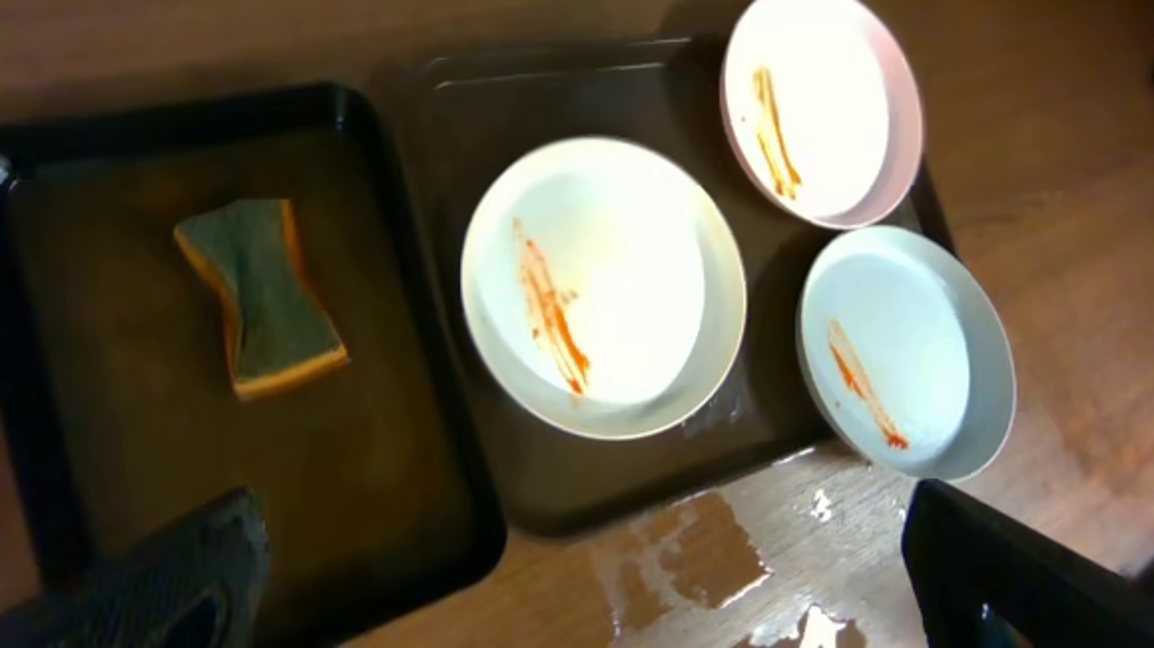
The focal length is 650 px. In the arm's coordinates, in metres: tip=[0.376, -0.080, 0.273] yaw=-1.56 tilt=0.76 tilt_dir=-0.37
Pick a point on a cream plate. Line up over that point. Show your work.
Cream plate: at (604, 288)
Where the gripper would land: (417, 463)
Error right in the image ≈ 0.109 m
Error up in the image ≈ 0.109 m
Image right, in the arm's axes = (cos(yaw), sin(yaw)) = (cos(-1.56), sin(-1.56)) = (0.011, -1.000)
Image up, in the arm's axes = (-sin(yaw), cos(yaw)) = (1.000, 0.011)
Move = error right × image right + error up × image up = 0.109 × (0.011, -1.000) + 0.109 × (1.000, 0.011) = (0.110, -0.108) m
Target = tip + move = (0.376, -0.080) + (0.110, -0.108) = (0.486, -0.188) m
Distance to move = √(0.110² + (-0.108)²) = 0.154 m
Lined up before moving (within 0.02 m)? 0.154 ≥ 0.02, so no
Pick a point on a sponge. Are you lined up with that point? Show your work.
Sponge: at (258, 298)
Where the gripper would land: (417, 463)
Error right in the image ≈ -0.086 m
Error up in the image ≈ 0.081 m
Image right, in the arm's axes = (cos(yaw), sin(yaw)) = (cos(-1.56), sin(-1.56)) = (0.011, -1.000)
Image up, in the arm's axes = (-sin(yaw), cos(yaw)) = (1.000, 0.011)
Move = error right × image right + error up × image up = -0.086 × (0.011, -1.000) + 0.081 × (1.000, 0.011) = (0.080, 0.087) m
Target = tip + move = (0.376, -0.080) + (0.080, 0.087) = (0.456, 0.007) m
Distance to move = √(0.080² + 0.087²) = 0.118 m
Lined up (within 0.02 m)? 0.118 ≥ 0.02, so no
